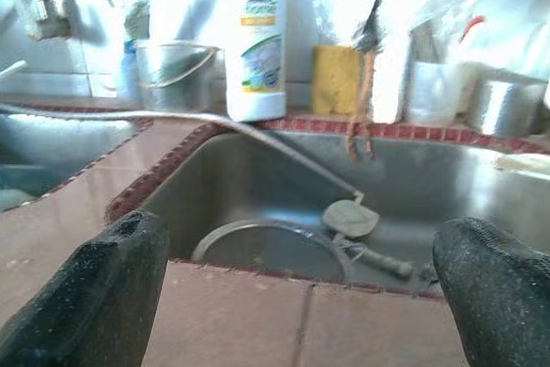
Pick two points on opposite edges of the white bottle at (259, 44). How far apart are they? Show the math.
Physical size ~ 7.0 cm
Opposite edges: (227, 44), (284, 45)
Apparent size = sqrt((284 - 227)**2 + (45 - 44)**2) = 57 px
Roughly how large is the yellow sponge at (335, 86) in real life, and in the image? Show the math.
Physical size ~ 8.6 cm
Opposite edges: (335, 113), (337, 46)
Apparent size = sqrt((337 - 335)**2 + (113 - 46)**2) = 67 px
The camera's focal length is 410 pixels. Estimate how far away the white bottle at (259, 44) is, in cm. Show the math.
Depth = focal length * physical size / apparent size = 410 * 7.0 / 57 = 50.4 cm
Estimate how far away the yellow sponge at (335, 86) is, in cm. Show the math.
Depth = focal length * physical size / apparent size = 410 * 8.6 / 67 = 52.6 cm
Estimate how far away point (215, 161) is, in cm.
53.1
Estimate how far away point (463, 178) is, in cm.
51.2
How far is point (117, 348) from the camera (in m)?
0.070
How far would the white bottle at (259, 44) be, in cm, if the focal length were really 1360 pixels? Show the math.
Depth = focal length * physical size / apparent size = 1360 * 7.0 / 57 = 167.0 cm
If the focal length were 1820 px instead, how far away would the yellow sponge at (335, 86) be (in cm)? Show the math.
Depth = focal length * physical size / apparent size = 1820 * 8.6 / 67 = 233.6 cm
